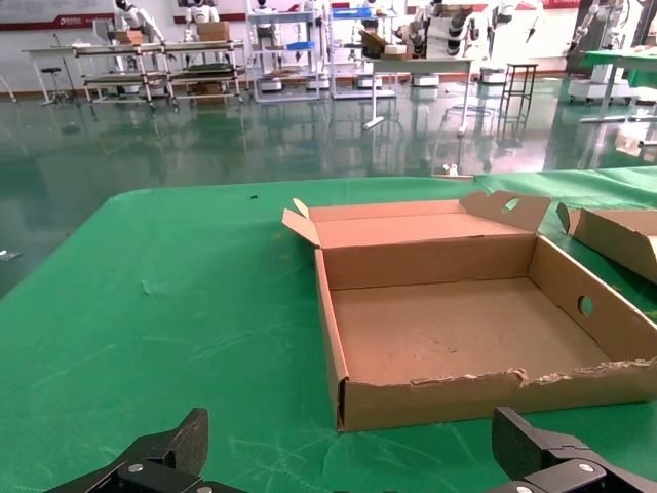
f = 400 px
Question: Given 21 centimeters, is pixel (26, 334) nearer the camera than that?
(1) No
(2) Yes
Answer: (1) No

Question: Given pixel (44, 364) and pixel (581, 187), return the one closer to the camera.
(1) pixel (44, 364)
(2) pixel (581, 187)
Answer: (1) pixel (44, 364)

Question: Given pixel (146, 332) and pixel (590, 418), return the one closer to the camera.
(1) pixel (590, 418)
(2) pixel (146, 332)
Answer: (1) pixel (590, 418)

Question: Range to pixel (305, 445)?
(1) 49.7 centimeters
(2) 15.1 centimeters
(3) 27.4 centimeters
(4) 90.3 centimeters
Answer: (3) 27.4 centimeters

